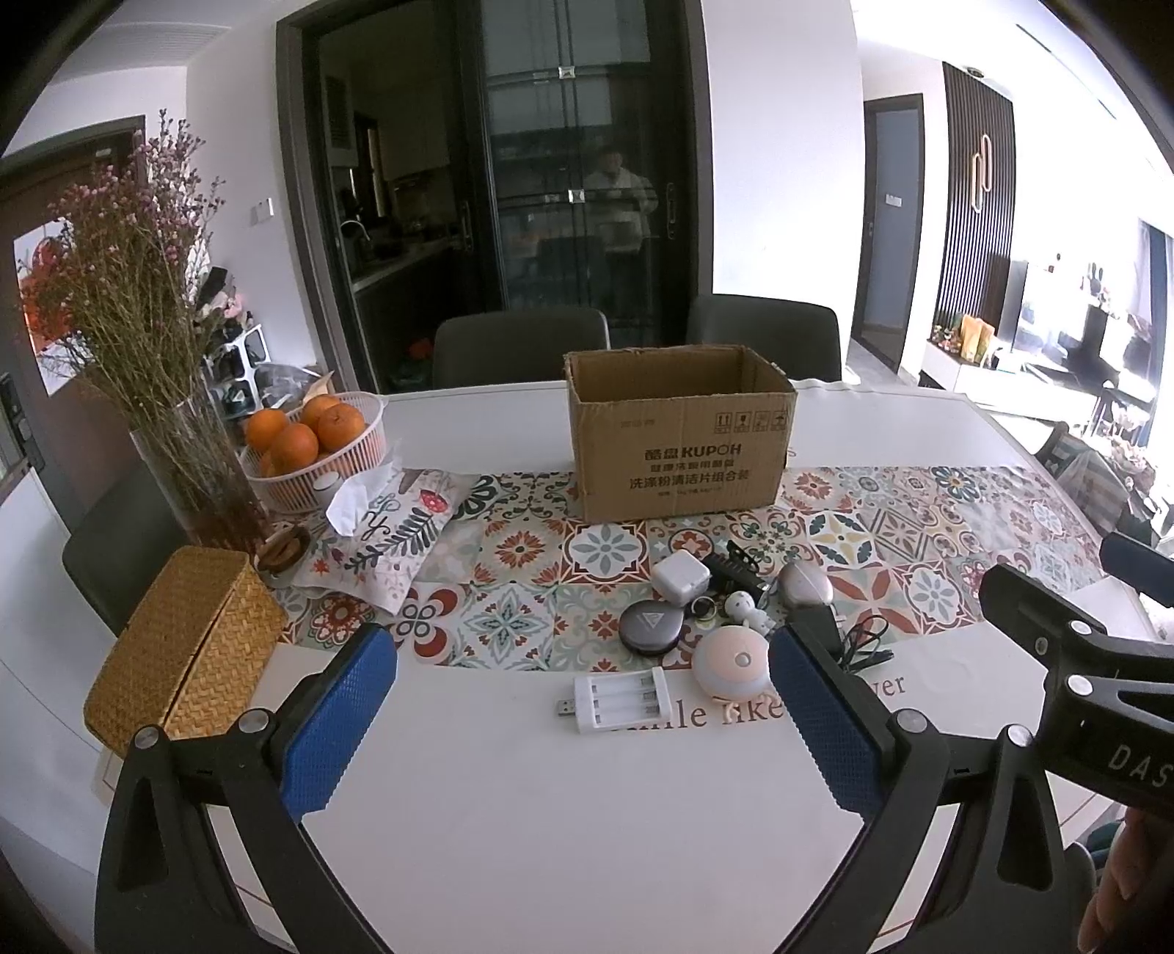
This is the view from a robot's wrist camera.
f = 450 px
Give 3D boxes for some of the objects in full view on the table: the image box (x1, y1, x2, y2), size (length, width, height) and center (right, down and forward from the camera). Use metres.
1. white battery charger: [557, 667, 671, 733]; [0.085, 0.049, 0.017]; [0.022, 0.178, 0.328] m

